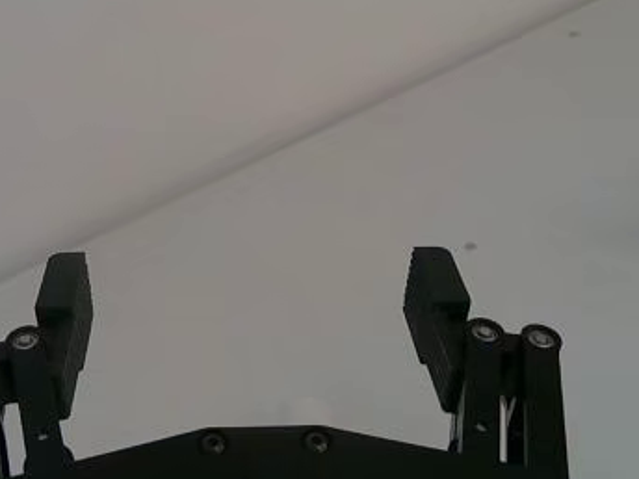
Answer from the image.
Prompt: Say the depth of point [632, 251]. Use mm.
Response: The distance between the lens and point [632, 251] is 357 millimetres.

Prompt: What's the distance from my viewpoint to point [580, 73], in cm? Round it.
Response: The camera is separated from point [580, 73] by 52 centimetres.

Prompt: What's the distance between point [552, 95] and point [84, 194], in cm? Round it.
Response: Point [84, 194] lies at a distance from point [552, 95] of about 31 centimetres.

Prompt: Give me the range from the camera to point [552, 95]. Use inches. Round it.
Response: The z-distance from the camera to point [552, 95] is 19 inches.

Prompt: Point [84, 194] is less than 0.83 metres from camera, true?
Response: yes

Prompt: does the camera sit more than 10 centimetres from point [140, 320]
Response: yes

